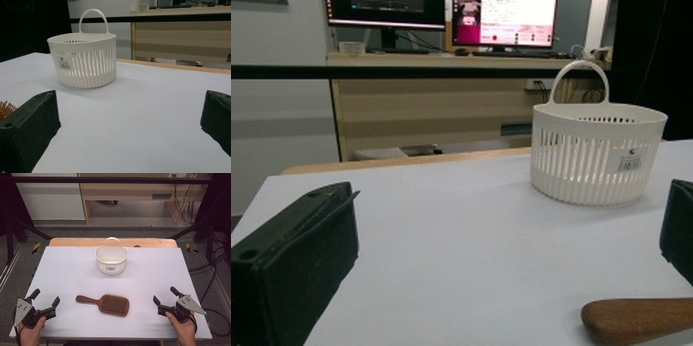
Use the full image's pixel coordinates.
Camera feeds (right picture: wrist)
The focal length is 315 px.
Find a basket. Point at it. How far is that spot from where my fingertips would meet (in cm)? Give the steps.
Where the fingertips would meet: at (502, 193), depth ≈ 11.4 cm
Basket: at (597, 150), depth ≈ 33.3 cm
Forward = object depth - fingertip depth = 33.3 - 11.4 = 21.9 cm
Right of the fingertips ≈ 12.0 cm
Down from the fingertips ≈ -3.1 cm
Total distance = sqrt(forward^2 + right^2 + down^2) = sqrt(21.9^2 + 12.0^2 + (-3.1)^2) = 25.2 cm
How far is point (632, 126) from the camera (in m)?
0.324
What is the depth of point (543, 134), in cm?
36.6
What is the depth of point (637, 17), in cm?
124.8
